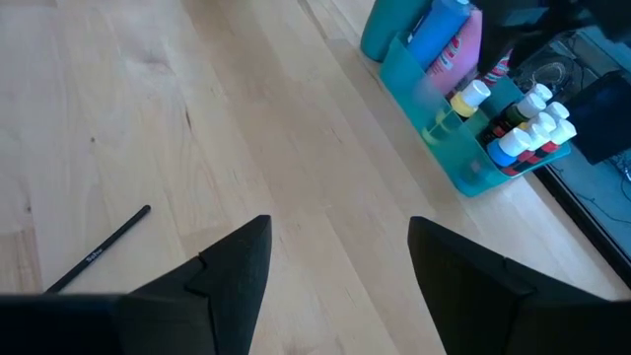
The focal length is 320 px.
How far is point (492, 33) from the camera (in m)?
0.309
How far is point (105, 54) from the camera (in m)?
0.345
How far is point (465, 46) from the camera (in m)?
0.395
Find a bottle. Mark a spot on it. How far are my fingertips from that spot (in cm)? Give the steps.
Where the fingertips would meet: at (344, 230), depth: about 10.9 cm
Bottle: at (441, 24), depth: about 40.5 cm
Ahead = object depth - fingertip depth = 40.5 - 10.9 = 29.6 cm
Right of the fingertips: about 15.1 cm
Down from the fingertips: about -21.1 cm
Distance = sqrt(ahead^2 + right^2 + down^2) = sqrt(29.6^2 + 15.1^2 + (-21.1)^2) = 39.4 cm
